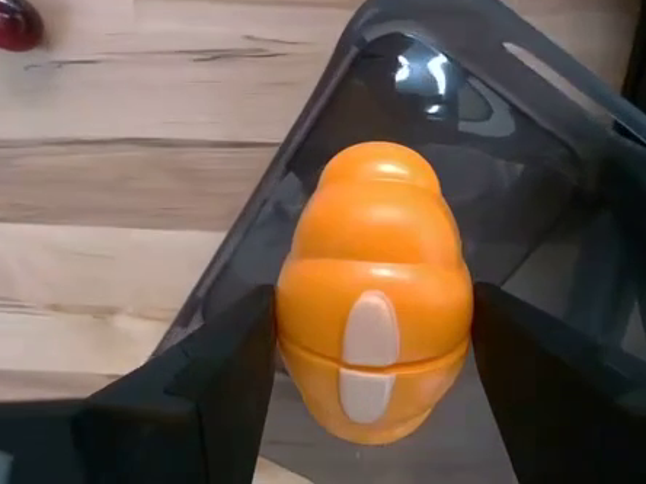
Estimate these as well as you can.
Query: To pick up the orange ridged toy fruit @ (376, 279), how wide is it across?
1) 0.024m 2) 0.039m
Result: 2
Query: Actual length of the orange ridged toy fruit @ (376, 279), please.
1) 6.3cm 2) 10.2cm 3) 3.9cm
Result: 1
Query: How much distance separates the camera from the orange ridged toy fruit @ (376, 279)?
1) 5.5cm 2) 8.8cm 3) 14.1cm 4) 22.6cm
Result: 2
